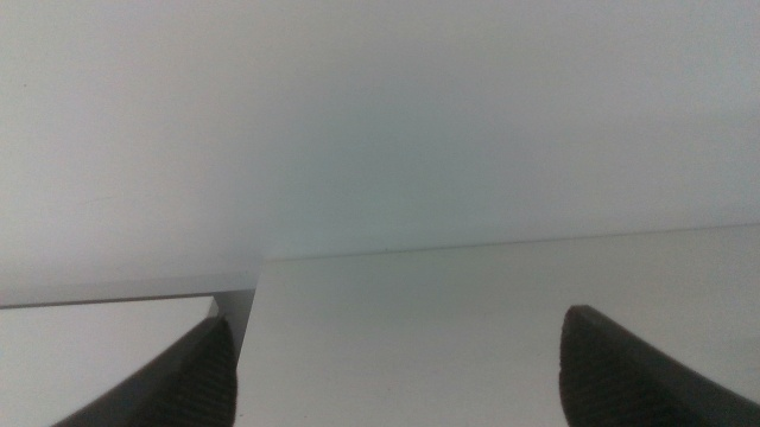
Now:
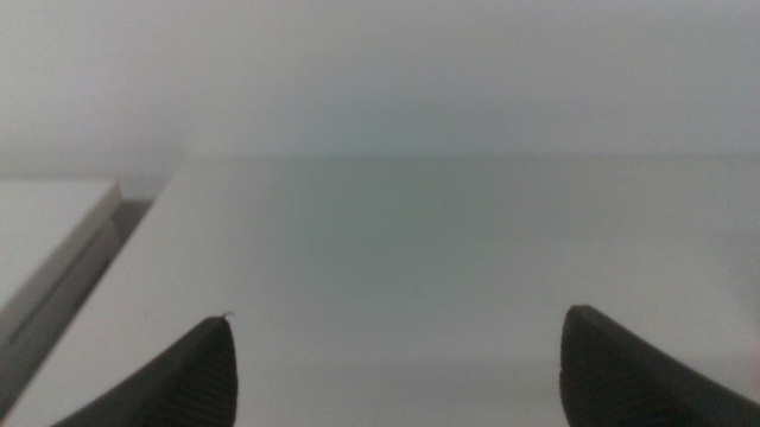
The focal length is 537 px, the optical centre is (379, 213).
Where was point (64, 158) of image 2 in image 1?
[176, 269]
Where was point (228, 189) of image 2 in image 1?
[315, 301]
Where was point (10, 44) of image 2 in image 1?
[123, 196]
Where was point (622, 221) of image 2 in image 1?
[661, 326]
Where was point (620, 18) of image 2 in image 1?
[659, 127]
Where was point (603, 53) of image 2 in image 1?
[644, 155]
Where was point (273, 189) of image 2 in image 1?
[352, 298]
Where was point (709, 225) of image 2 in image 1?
[741, 328]
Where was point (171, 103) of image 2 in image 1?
[259, 225]
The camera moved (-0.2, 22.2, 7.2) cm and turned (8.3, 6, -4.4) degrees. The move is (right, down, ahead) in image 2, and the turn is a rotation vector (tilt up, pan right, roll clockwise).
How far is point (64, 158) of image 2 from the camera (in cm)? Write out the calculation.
In image 1: (176, 269)
Lens distortion: small
Without the rotation = (176, 269) rotated by (-8.3, -6, 4.4) degrees = (96, 335)
Parallax in y = 335 − 158 = 177 px
Pixels from centre = 335 − 213 = 122 px
Depth = (focal length × move down − pixels from centre × move ahead) ÷ parallax = (537 × 22.2 − 122 × 7.2) ÷ 177 = (11921.4 − 878.4) ÷ 177 = 11043 ÷ 177 = 62.4 cm
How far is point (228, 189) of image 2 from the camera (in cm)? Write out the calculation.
In image 1: (315, 301)
Lens distortion: small
Without the rotation = (315, 301) rotated by (-8.3, -6, 4.4) degrees = (244, 378)
Parallax in y = 378 − 189 = 189 px
Pixels from centre = 378 − 213 = 165 px
Depth = (focal length × move down − pixels from centre × move ahead) ÷ parallax = (537 × 22.2 − 165 × 7.2) ÷ 189 = (11921.4 − 1188) ÷ 189 = 10733.4 ÷ 189 = 56.8 cm
